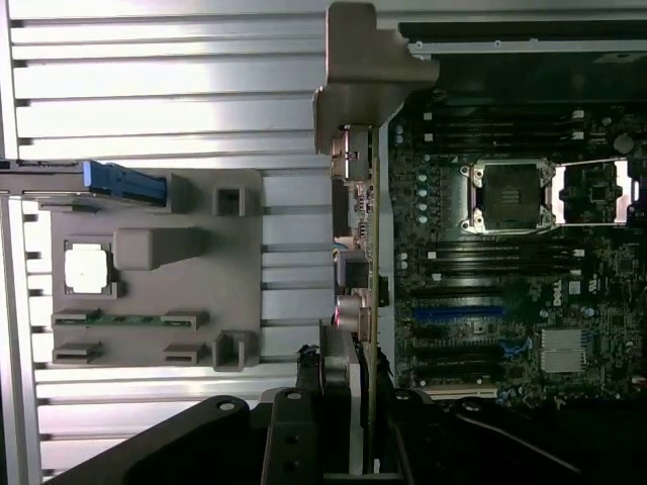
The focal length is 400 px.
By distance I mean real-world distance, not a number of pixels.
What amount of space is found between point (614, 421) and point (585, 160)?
25.6 cm

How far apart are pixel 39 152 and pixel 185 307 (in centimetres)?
22.5

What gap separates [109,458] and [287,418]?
0.122ft

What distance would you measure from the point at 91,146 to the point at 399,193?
1.067ft

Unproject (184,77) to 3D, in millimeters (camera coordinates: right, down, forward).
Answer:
(-144, -177, 411)

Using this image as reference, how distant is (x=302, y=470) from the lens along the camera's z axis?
0.074 metres

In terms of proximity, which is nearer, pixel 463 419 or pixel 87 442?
pixel 463 419

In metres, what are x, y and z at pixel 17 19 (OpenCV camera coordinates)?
(-0.317, -0.237, 0.410)

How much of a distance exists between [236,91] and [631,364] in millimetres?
502

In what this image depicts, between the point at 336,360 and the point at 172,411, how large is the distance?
374 millimetres

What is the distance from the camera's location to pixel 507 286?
0.406 meters

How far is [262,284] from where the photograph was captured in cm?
42.4

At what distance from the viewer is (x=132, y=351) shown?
41.8 cm

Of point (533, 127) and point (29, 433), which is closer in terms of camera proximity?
point (533, 127)

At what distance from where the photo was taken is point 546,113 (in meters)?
0.393

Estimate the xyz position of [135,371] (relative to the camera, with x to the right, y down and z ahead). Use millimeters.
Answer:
(-201, 134, 426)

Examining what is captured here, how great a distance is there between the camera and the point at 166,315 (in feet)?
1.308

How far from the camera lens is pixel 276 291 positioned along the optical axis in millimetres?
424

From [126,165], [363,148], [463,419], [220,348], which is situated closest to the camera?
[463,419]

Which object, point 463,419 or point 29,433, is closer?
point 463,419

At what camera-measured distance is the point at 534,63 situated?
0.272 metres

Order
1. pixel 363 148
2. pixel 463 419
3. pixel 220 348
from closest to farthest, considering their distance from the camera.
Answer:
1. pixel 463 419
2. pixel 363 148
3. pixel 220 348

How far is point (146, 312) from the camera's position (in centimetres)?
41.7
